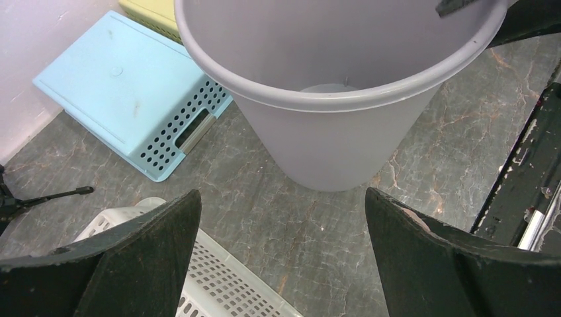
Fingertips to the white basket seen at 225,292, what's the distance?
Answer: About 22.9 cm.
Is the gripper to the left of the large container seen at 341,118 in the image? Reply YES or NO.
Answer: YES.
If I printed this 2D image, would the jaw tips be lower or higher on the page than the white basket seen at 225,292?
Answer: Higher.
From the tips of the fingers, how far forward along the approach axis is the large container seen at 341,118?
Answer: About 5.9 cm.
